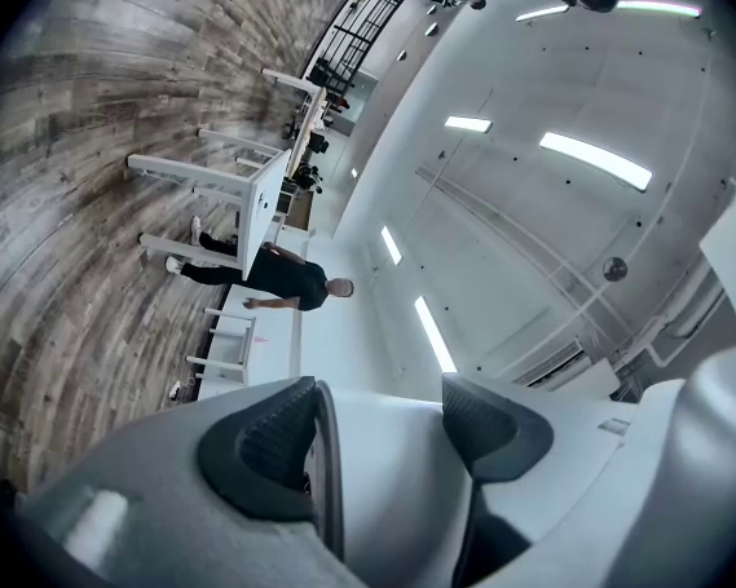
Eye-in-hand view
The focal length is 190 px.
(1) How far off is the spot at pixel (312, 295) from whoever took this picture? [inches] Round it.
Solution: Estimated at 64 inches.
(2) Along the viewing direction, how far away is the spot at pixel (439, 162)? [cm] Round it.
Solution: I'd say 353 centimeters.
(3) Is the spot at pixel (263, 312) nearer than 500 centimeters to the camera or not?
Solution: yep
